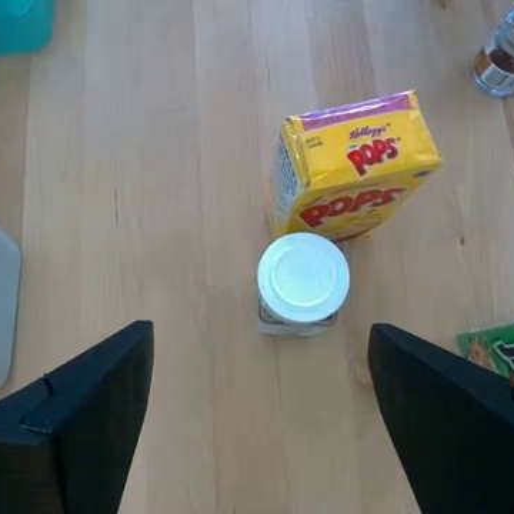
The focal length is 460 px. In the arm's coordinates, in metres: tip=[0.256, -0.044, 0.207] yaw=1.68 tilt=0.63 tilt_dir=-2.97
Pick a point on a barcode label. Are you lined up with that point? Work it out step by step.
Barcode label: pixel (496, 77)
Going straight down, the gripper lands at: (250, 377)
Gap right in the image ≈ 0.188 m
Gap up in the image ≈ 0.213 m
Image right, in the arm's axes = (cos(yaw), sin(yaw)) = (cos(1.68), sin(1.68)) = (-0.109, 0.994)
Image up, in the arm's axes = (-sin(yaw), cos(yaw)) = (-0.994, -0.109)
Move = gap right · image right + gap up · image up = 0.188 · (-0.109, 0.994) + 0.213 · (-0.994, -0.109) = (-0.232, 0.164) m
New position = tip + move = (0.256, -0.044) + (-0.232, 0.164) = (0.024, 0.120) m
Length of the move = √((-0.232)² + 0.164²) = 0.284 m
Lined up (within 0.02 m)? 0.284 ≥ 0.02, so no
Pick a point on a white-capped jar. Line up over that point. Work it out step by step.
White-capped jar: pixel (303, 269)
Going straight down, the gripper lands at: (250, 377)
Gap right in the image ≈ 0.026 m
Gap up in the image ≈ 0.047 m
Image right, in the arm's axes = (cos(yaw), sin(yaw)) = (cos(1.68), sin(1.68)) = (-0.109, 0.994)
Image up, in the arm's axes = (-sin(yaw), cos(yaw)) = (-0.994, -0.109)
Move = gap right · image right + gap up · image up = 0.026 · (-0.109, 0.994) + 0.047 · (-0.994, -0.109) = (-0.050, 0.021) m
New position = tip + move = (0.256, -0.044) + (-0.050, 0.021) = (0.206, -0.023) m
Length of the move = √((-0.050)² + 0.021²) = 0.054 m
Lined up before moving (within 0.02 m)? 0.054 ≥ 0.02, so no
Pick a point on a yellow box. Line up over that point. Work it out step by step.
Yellow box: pixel (357, 154)
Going straight down, the gripper lands at: (250, 377)
Gap right in the image ≈ 0.053 m
Gap up in the image ≈ 0.097 m
Image right, in the arm's axes = (cos(yaw), sin(yaw)) = (cos(1.68), sin(1.68)) = (-0.109, 0.994)
Image up, in the arm's axes = (-sin(yaw), cos(yaw)) = (-0.994, -0.109)
Move = gap right · image right + gap up · image up = 0.053 · (-0.109, 0.994) + 0.097 · (-0.994, -0.109) = (-0.102, 0.042) m
New position = tip + move = (0.256, -0.044) + (-0.102, 0.042) = (0.154, -0.002) m
Length of the move = √((-0.102)² + 0.042²) = 0.110 m
Lined up before moving (within 0.02 m)? 0.110 ≥ 0.02, so no
